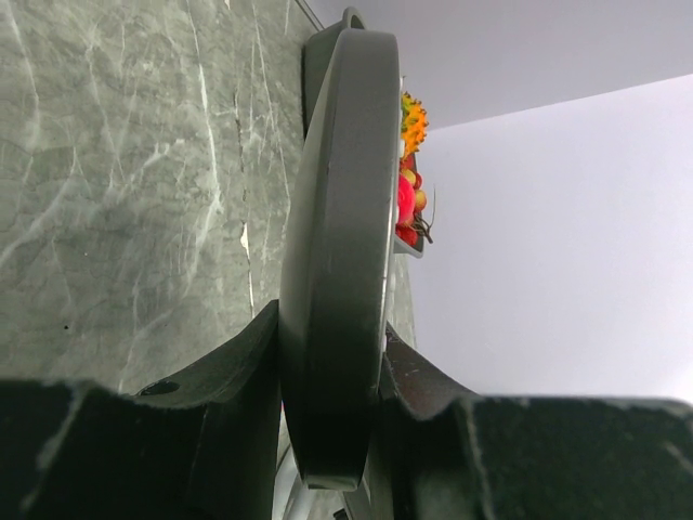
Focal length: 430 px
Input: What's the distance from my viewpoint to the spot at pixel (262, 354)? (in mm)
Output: 96mm
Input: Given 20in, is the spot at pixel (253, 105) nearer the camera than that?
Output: Yes
